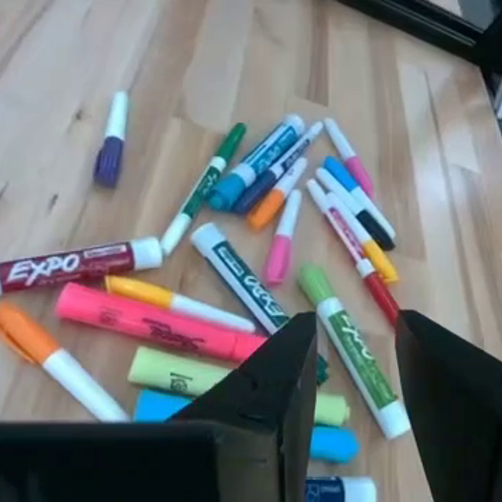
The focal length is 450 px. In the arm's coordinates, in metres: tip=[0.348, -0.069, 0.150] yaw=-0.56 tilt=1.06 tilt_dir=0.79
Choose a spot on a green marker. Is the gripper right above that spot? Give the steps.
Green marker: pixel (350, 347)
Spot straight below the gripper: (226, 478)
Gap right in the picture: about 0.066 m
Gap up in the picture: about 0.078 m
Picture right, in the arm's axes = (cos(yaw), sin(yaw)) = (cos(-0.56), sin(-0.56)) = (0.847, -0.531)
Picture up, in the arm's axes = (-sin(yaw), cos(yaw)) = (0.531, 0.847)
Move = gap right * picture right + gap up * picture up = 0.066 * (0.847, -0.531) + 0.078 * (0.531, 0.847) = (0.097, 0.031) m
New position = tip + move = (0.348, -0.069) + (0.097, 0.031) = (0.445, -0.038) m
Length of the move = sqrt(0.097^2 + 0.031^2) = 0.102 m
Lined up (within 0.02 m)? 0.102 >= 0.02, so no
